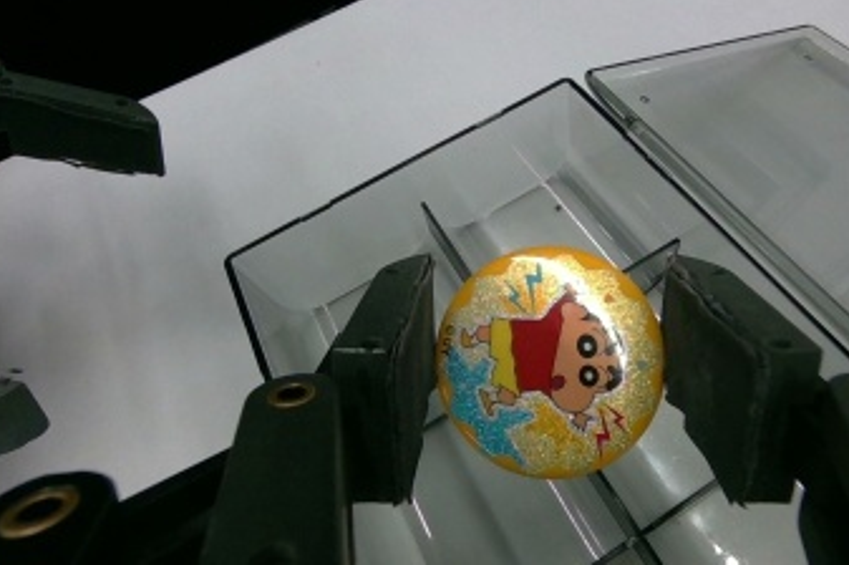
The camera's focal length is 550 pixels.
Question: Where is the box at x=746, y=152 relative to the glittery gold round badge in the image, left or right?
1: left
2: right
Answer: 2

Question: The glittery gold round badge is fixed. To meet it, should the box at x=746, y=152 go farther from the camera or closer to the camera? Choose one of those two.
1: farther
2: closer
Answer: 2

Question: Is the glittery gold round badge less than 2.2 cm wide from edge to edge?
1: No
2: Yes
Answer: 1

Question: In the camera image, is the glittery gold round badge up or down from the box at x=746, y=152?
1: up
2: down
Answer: 2

